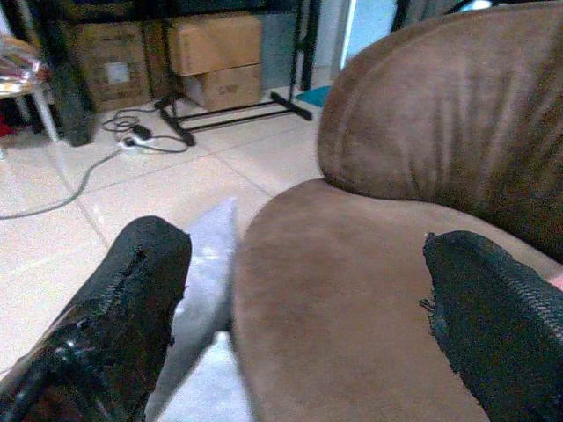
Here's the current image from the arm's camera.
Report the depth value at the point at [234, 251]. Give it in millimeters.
That's 575 millimeters.

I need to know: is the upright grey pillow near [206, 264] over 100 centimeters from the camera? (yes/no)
No

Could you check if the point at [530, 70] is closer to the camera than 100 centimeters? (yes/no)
Yes

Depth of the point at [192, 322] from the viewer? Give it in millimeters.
Roughly 477 millimeters from the viewpoint.

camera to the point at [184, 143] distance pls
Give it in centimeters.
That's 157.5 centimeters.

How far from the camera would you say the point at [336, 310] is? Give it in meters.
Around 0.419 meters.

